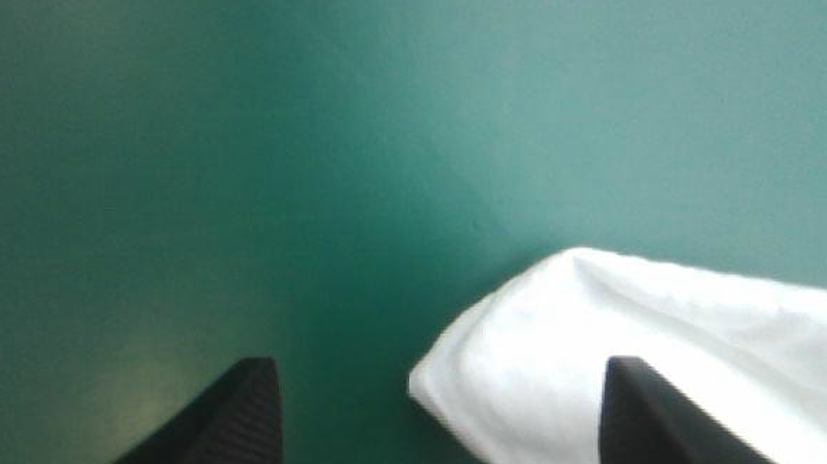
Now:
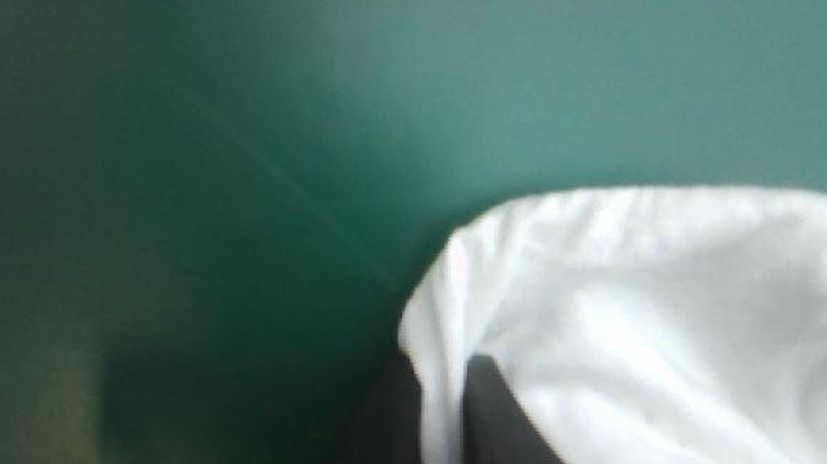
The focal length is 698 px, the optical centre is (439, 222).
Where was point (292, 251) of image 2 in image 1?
[449, 242]
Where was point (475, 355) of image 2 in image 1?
moved
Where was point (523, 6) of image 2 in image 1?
[629, 85]
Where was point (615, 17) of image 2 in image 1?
[696, 97]
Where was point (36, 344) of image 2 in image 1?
[269, 289]
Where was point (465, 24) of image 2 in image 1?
[586, 94]
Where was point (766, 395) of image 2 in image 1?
[796, 389]
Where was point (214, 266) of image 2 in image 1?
[394, 248]
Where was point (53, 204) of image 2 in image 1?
[293, 194]
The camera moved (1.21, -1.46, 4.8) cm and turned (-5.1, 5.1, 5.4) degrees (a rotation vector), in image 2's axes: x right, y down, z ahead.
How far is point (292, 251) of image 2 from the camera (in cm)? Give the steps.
Match in image 1: (449, 242)
Lens distortion: small
With the camera's turn undone = (449, 242) rotated by (5.1, -5.1, -5.4) degrees = (386, 182)
Shift in x = 386 - 292 = 94 px
Pixels from centre = 386 - 439 = -53 px
Depth = (focal length * move right - pixels from centre * move ahead) / shift = (698 * 1.21 - (-53) * 4.8) / 94 = (844.58 - (-254.4)) / 94 = 1098.98 / 94 = 11.7 cm
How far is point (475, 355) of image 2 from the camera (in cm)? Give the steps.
Match in image 1: it moved, so can't triangulate
Estimated depth: about 11.7 cm
